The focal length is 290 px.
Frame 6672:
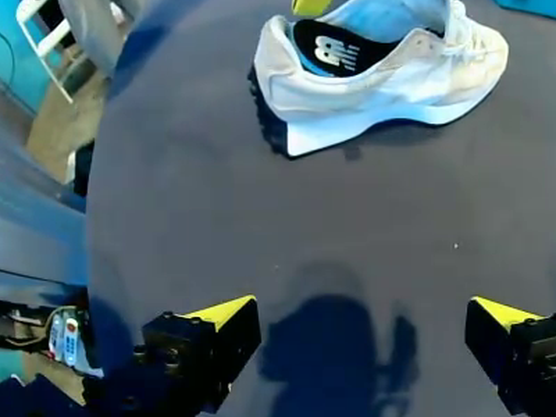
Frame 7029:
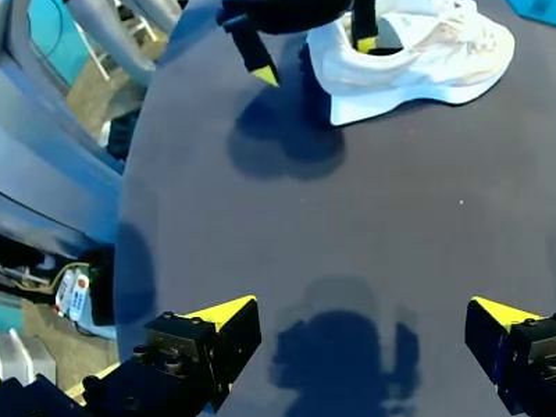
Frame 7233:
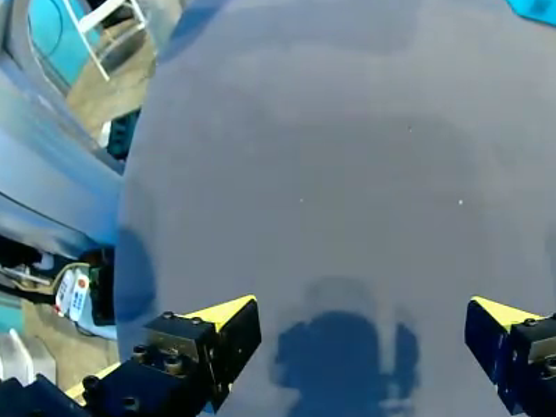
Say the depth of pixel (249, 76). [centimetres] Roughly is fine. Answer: 36 cm or so.
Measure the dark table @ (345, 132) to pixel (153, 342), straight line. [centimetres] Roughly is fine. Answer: Estimated: 28 cm.
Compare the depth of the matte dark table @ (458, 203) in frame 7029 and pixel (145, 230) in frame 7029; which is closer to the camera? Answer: The matte dark table @ (458, 203) in frame 7029 is closer to the camera.
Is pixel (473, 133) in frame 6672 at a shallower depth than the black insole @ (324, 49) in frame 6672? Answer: No
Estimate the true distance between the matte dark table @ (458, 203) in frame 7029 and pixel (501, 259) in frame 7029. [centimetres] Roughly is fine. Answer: Close to 7 cm.
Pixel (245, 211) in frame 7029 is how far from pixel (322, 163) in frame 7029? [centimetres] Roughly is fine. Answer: About 9 cm apart.
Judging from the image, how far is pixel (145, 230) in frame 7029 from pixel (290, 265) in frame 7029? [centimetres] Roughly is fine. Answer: About 18 cm, straight-line.
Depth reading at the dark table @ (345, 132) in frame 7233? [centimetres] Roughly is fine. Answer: Around 30 cm.
